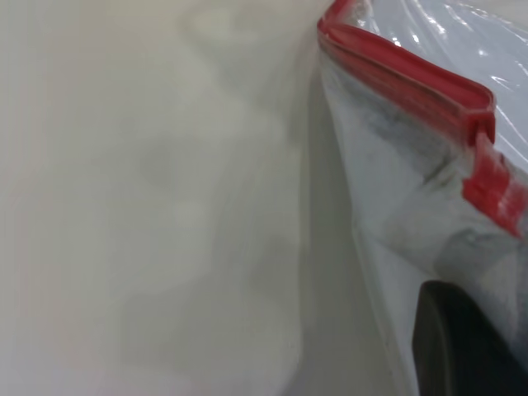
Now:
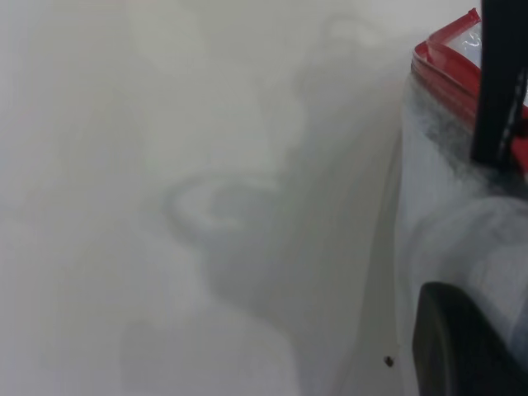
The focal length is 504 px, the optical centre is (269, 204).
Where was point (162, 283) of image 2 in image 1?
[162, 188]
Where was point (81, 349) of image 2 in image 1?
[88, 250]
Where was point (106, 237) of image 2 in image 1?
[103, 147]
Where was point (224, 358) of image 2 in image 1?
[227, 254]
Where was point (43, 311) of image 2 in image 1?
[47, 217]
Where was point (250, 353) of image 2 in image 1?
[251, 248]
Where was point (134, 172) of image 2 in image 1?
[126, 85]
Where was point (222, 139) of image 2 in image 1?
[213, 49]
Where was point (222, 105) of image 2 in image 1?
[211, 15]
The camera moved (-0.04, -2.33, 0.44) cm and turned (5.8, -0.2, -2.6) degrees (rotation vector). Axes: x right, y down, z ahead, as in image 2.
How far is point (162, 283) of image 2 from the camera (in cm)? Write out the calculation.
Same point in image 1: (162, 188)
Lens distortion: small
Without the rotation = (162, 188) rotated by (-5.8, 0.2, 2.6) degrees = (163, 234)
Parallax in y = 234 - 283 = -49 px
Pixels from centre = 234 - 204 = 30 px
Depth = (focal length * move down - pixels from centre * move ahead) / parallax = (504 * (-2.33) - 30 * 0.44) / (-49) = (-1174.32 - 13.2) / (-49) = -1187.52 / (-49) = 24.2 cm
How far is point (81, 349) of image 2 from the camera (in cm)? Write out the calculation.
Same point in image 1: (88, 250)
Lens distortion: small
Without the rotation = (88, 250) rotated by (-5.8, 0.2, 2.6) degrees = (84, 294)
Parallax in y = 294 - 349 = -55 px
Pixels from centre = 294 - 204 = 90 px
Depth = (focal length * move down - pixels from centre * move ahead) / parallax = (504 * (-2.33) - 90 * 0.44) / (-55) = (-1174.32 - 39.6) / (-55) = -1213.92 / (-55) = 22.1 cm
